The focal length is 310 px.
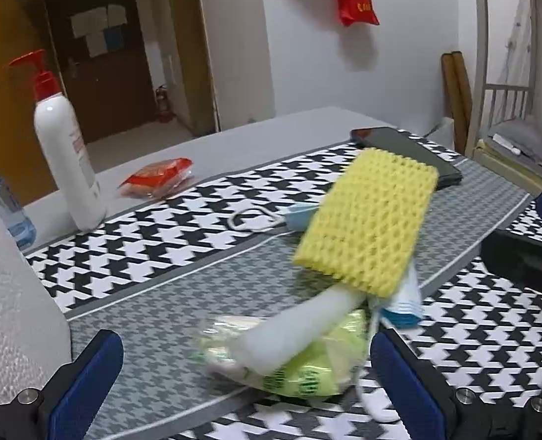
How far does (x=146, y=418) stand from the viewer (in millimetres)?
129

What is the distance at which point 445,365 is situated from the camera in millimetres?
143

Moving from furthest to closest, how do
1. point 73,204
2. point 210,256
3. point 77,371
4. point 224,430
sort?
point 73,204, point 210,256, point 224,430, point 77,371

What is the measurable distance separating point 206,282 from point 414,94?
195.3cm

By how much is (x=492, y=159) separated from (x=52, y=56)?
150.26 inches

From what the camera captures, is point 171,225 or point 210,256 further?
point 171,225

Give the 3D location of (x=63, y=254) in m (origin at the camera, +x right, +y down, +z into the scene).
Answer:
(-0.206, 0.032, 0.252)

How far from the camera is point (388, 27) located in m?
1.354

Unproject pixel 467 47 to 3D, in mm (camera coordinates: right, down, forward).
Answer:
(1463, -1291, 1630)

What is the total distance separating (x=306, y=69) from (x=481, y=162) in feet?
2.935

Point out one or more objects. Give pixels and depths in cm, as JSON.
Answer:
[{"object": "white foam tube", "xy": [292, 330], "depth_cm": 12.8}, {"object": "green plastic packet", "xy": [302, 376], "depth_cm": 12.8}]

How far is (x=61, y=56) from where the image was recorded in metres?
2.483

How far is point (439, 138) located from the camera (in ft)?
5.720

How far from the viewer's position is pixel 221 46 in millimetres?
1554

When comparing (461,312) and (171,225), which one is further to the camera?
(171,225)

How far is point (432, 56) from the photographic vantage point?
62.99 inches

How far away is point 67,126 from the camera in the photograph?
0.230 m

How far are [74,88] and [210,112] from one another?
5.840ft
